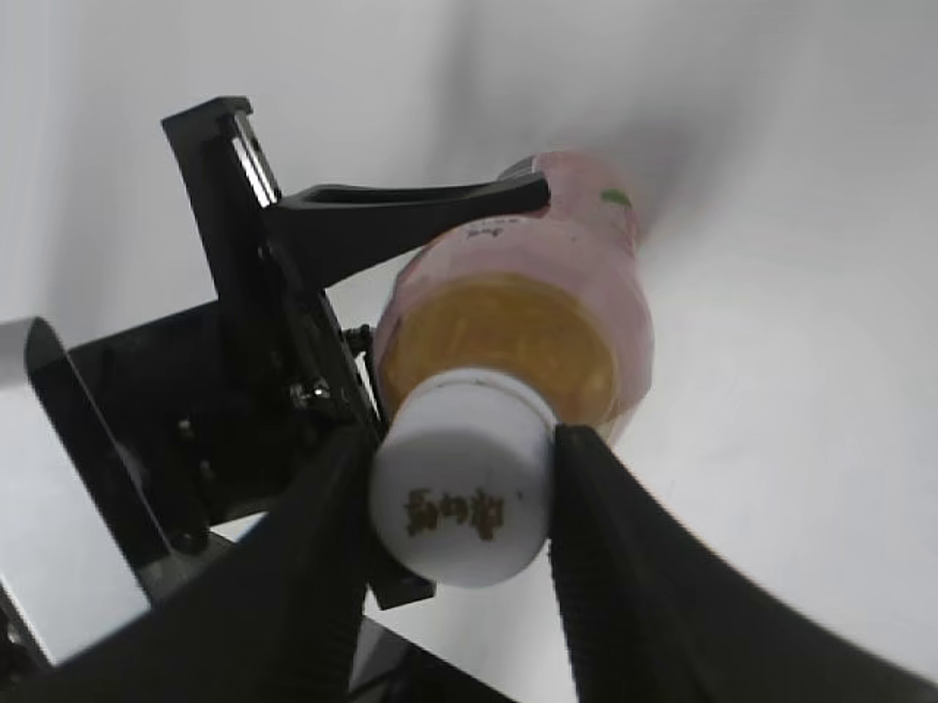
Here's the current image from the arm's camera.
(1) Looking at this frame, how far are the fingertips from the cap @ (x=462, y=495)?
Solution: 1.6 cm
